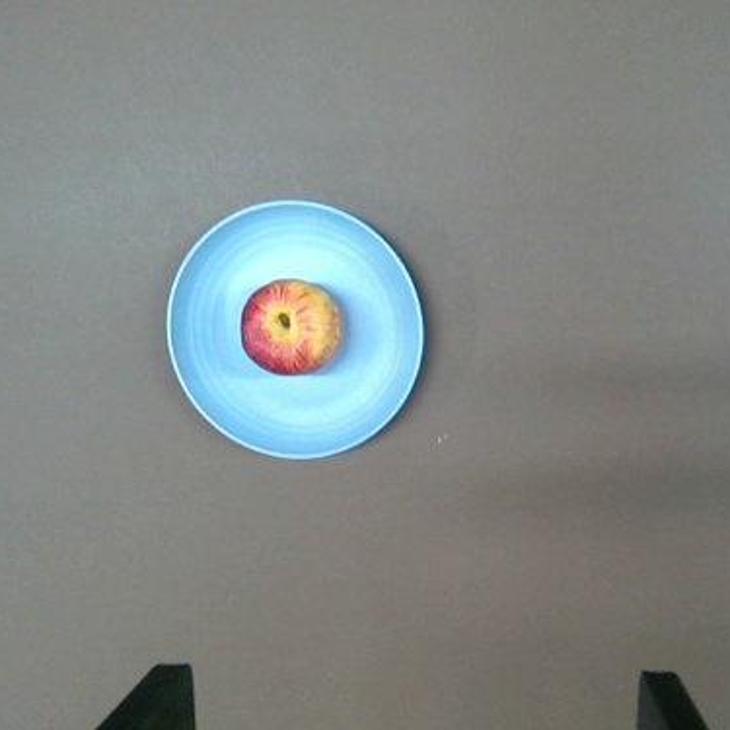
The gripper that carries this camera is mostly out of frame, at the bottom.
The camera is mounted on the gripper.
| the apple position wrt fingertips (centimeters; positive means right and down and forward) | [-11.5, -10.5, +39.2] |
